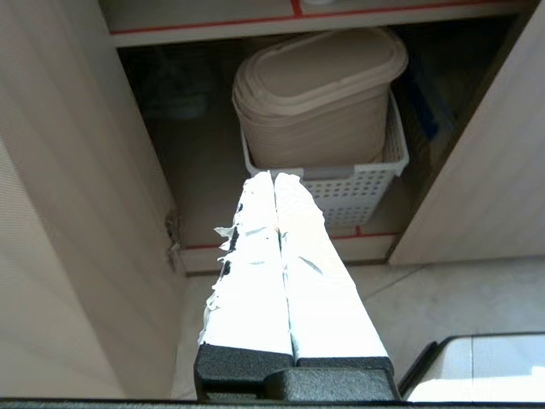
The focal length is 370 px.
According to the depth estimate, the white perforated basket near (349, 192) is sixty-five centimetres from the camera.
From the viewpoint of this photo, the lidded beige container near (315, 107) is fifty-one centimetres away.
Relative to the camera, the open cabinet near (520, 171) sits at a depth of fifty-two centimetres.
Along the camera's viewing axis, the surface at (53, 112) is twenty-nine centimetres out.
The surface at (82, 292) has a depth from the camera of thirty-three centimetres.
